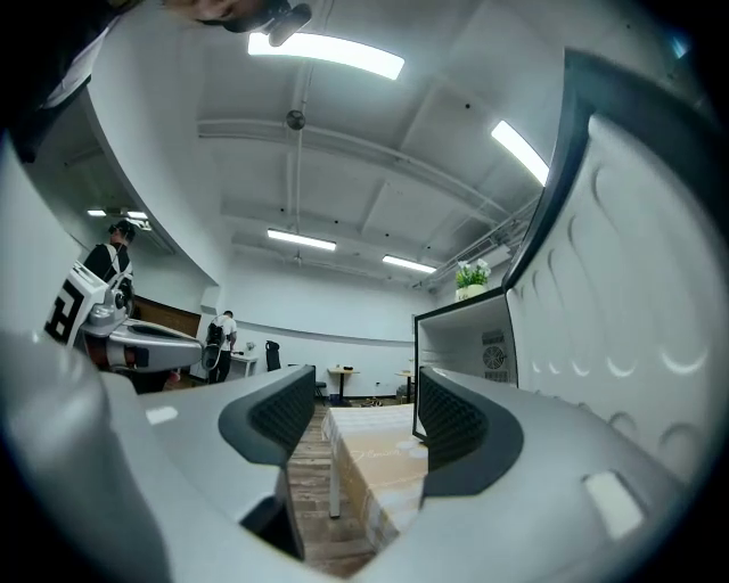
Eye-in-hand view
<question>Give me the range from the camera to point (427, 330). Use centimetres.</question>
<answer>Maybe 65.5 centimetres.</answer>
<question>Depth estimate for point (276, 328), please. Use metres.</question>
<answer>I'd say 3.438 metres.</answer>
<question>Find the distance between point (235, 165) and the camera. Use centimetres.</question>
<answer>The depth is 200.2 centimetres.</answer>
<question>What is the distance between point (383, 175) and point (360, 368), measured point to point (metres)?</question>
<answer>That's roughly 3.778 metres.</answer>
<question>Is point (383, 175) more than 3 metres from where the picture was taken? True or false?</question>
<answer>False.</answer>
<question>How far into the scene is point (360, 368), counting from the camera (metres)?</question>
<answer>Point (360, 368) sits about 3.711 metres away.</answer>
